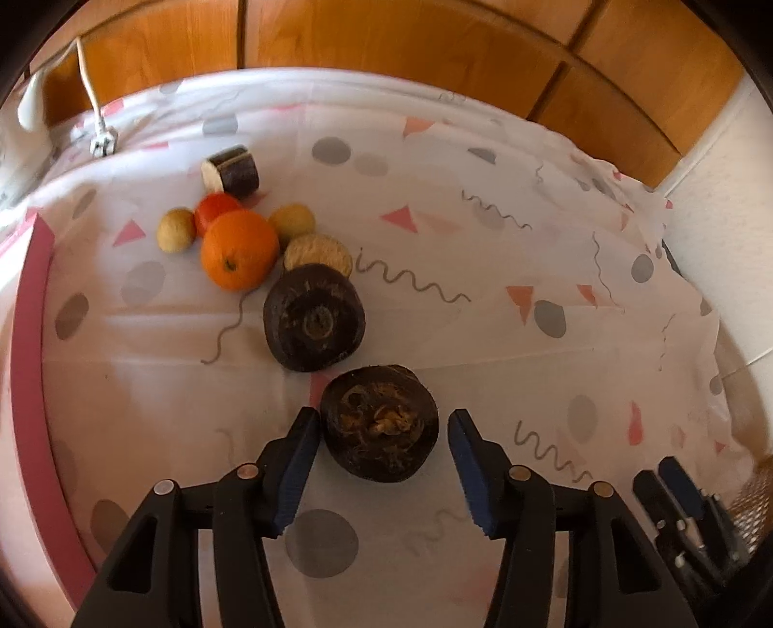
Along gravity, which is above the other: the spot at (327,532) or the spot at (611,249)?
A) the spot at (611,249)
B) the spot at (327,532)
A) the spot at (611,249)
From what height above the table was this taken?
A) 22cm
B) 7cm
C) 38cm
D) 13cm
D) 13cm
